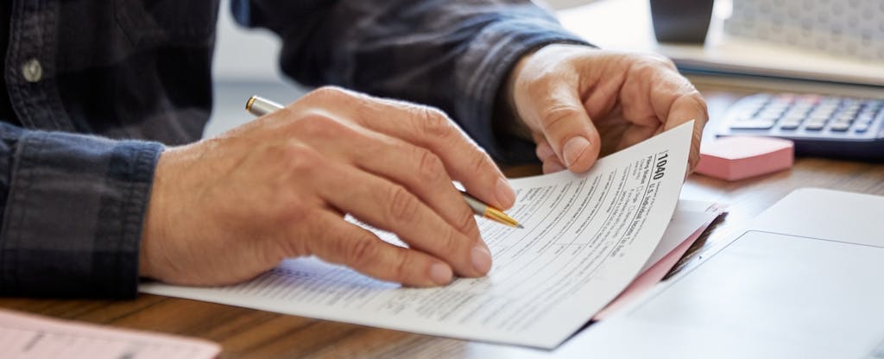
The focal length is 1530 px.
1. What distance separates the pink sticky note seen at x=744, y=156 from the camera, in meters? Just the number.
0.872
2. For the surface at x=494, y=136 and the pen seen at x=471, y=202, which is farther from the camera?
surface at x=494, y=136
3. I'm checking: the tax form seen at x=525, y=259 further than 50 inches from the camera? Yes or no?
No.
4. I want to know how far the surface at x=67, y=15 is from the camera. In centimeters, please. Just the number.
88.7
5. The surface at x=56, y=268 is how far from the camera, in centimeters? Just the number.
68.8
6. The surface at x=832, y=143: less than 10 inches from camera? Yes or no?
No.
